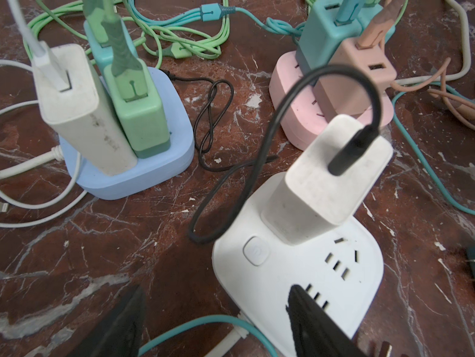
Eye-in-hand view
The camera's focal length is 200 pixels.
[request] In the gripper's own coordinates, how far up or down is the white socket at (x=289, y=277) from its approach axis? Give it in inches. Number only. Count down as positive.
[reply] 0.9
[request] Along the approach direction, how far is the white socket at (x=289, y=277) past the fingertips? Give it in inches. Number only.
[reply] 1.2
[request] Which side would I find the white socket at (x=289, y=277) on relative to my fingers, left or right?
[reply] right
